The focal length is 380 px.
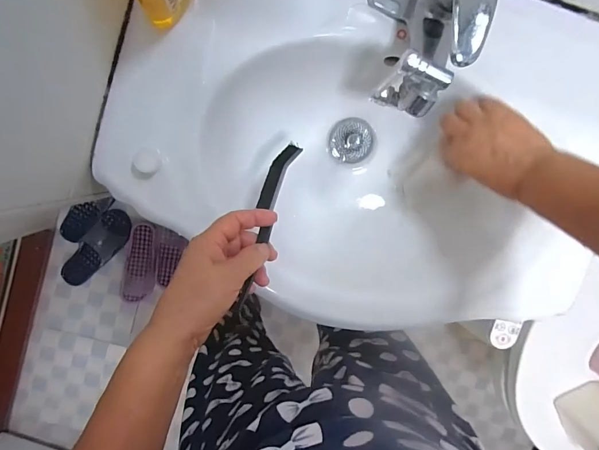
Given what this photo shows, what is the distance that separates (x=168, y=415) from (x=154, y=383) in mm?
37

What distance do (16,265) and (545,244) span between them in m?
1.34

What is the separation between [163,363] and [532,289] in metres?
0.43

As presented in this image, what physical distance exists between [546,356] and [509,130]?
2.029 feet

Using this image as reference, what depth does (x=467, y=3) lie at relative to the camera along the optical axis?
0.32 m

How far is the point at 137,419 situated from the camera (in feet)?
0.89

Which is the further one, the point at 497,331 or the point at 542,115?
the point at 497,331

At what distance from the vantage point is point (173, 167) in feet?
1.31

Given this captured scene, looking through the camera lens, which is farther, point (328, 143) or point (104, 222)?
point (104, 222)

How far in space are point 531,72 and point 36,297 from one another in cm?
136.1

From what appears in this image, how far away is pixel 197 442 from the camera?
1.591ft

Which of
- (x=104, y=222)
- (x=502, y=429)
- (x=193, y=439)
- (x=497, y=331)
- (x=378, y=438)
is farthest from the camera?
(x=502, y=429)

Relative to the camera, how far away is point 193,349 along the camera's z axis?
0.997 feet

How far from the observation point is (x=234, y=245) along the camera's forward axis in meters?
0.36

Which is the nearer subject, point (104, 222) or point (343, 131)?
point (343, 131)

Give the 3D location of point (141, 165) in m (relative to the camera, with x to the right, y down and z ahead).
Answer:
(-0.169, -0.063, 0.384)

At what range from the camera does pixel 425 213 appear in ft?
1.75

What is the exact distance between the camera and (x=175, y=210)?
40.7 centimetres

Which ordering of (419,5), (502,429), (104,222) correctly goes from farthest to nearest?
(502,429) > (104,222) > (419,5)

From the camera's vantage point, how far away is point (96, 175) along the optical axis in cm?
39.9

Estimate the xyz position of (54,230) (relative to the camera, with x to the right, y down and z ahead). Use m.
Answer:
(-0.758, 0.017, 1.097)

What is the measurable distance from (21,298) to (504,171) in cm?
134.7

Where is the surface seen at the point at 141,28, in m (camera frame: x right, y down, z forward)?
(-0.168, -0.208, 0.375)
